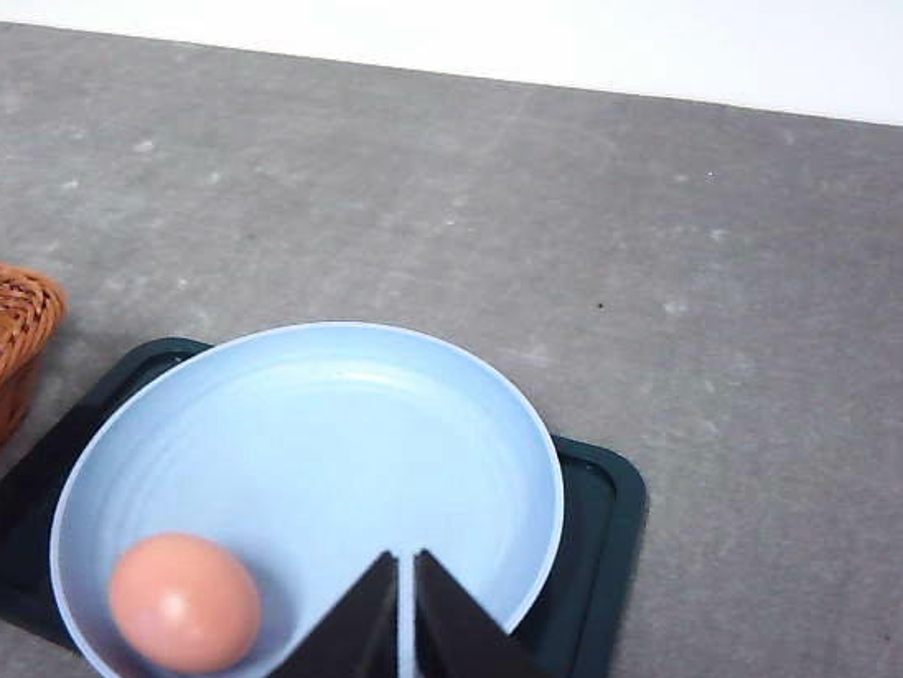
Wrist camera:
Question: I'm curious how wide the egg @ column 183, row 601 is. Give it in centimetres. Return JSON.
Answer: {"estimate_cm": 5.4}

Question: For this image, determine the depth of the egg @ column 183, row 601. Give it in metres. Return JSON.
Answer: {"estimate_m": 0.247}

